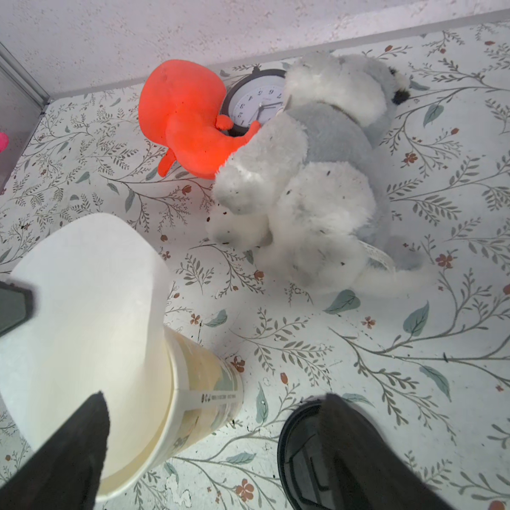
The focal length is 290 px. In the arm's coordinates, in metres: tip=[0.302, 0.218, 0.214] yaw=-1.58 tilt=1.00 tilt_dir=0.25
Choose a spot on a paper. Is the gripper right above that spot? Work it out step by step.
Paper: at (83, 309)
Where the gripper would land: (297, 413)
Offset right in the image ≈ -0.078 m
Offset up in the image ≈ 0.044 m
Image right, in the arm's axes = (cos(yaw), sin(yaw)) = (cos(-1.58), sin(-1.58)) = (-0.009, -1.000)
Image up, in the arm's axes = (-sin(yaw), cos(yaw)) = (1.000, -0.009)
Move = offset right × image right + offset up × image up = -0.078 × (-0.009, -1.000) + 0.044 × (1.000, -0.009) = (0.045, 0.078) m
Goal = tip + move = (0.302, 0.218) + (0.045, 0.078) = (0.347, 0.296) m
Distance to move = √(0.045² + 0.078²) = 0.090 m
Lined up (within 0.02 m)? 0.090 ≥ 0.02, so no
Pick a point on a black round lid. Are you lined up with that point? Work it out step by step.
Black round lid: at (299, 450)
Where the gripper would land: (297, 413)
Offset right in the image ≈ 0.000 m
Offset up in the image ≈ -0.026 m
Image right, in the arm's axes = (cos(yaw), sin(yaw)) = (cos(-1.58), sin(-1.58)) = (-0.009, -1.000)
Image up, in the arm's axes = (-sin(yaw), cos(yaw)) = (1.000, -0.009)
Move = offset right × image right + offset up × image up = 0.000 × (-0.009, -1.000) + (-0.026) × (1.000, -0.009) = (-0.026, 0.000) m
Goal = tip + move = (0.302, 0.218) + (-0.026, 0.000) = (0.276, 0.218) m
Distance to move = √((-0.026)² + 0.000²) = 0.026 m
Lined up (within 0.02 m)? 0.026 ≥ 0.02, so no
